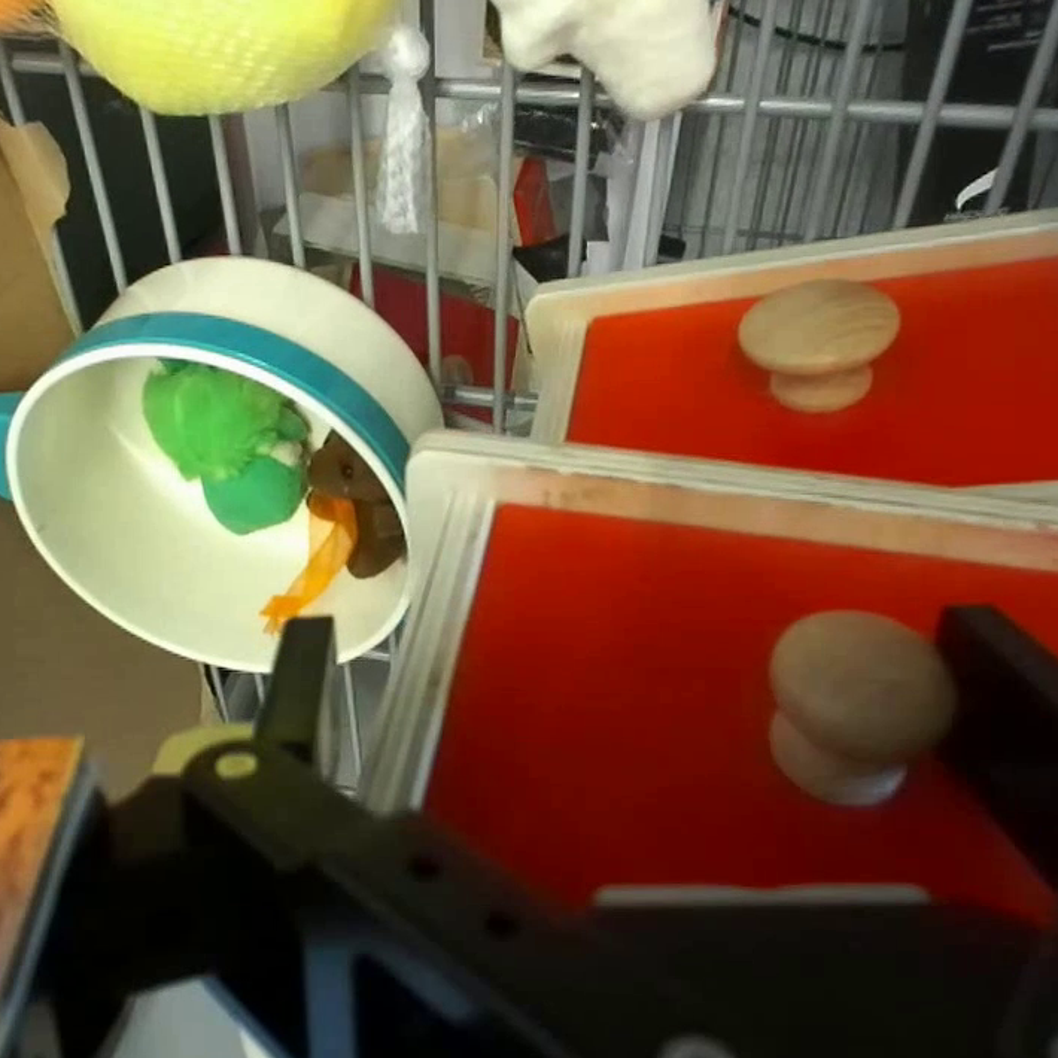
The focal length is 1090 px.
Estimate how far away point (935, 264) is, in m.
0.277
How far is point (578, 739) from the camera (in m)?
0.167
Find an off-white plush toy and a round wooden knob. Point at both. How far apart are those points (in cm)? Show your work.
Off-white plush toy: pixel (614, 48), depth ≈ 23.7 cm
Round wooden knob: pixel (857, 695), depth ≈ 14.8 cm
Offset in the image plane ≈ 12.9 cm
Depth offset = 23.7 - 14.8 = 8.9 cm
Straight-line distance = sqrt(offset in the image plane^2 + depth offset^2) = sqrt(12.9^2 + 8.9^2) = 15.7 cm
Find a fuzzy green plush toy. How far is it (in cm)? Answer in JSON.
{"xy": [234, 432], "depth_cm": 33.1}
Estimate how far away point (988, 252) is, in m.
0.274
